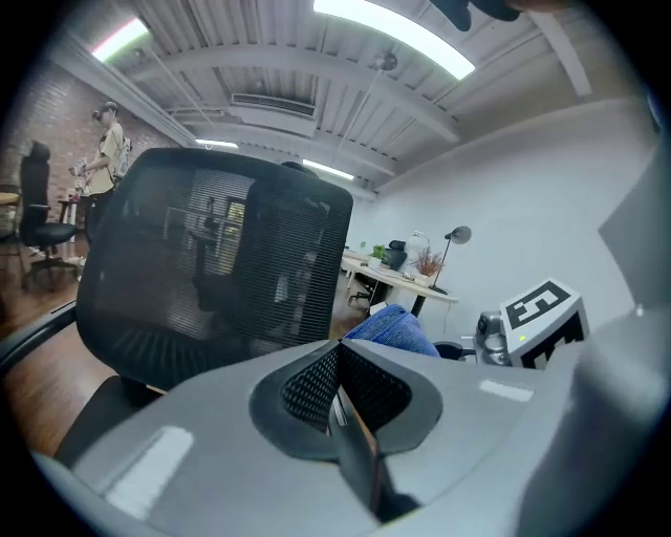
Checking: how far is the cloth at (394, 327) from my camera right now?
14 cm
Checking: how far is point (263, 223) from my camera right now?
22 cm
Checking: how far is point (281, 122) from my camera right now?
211 cm
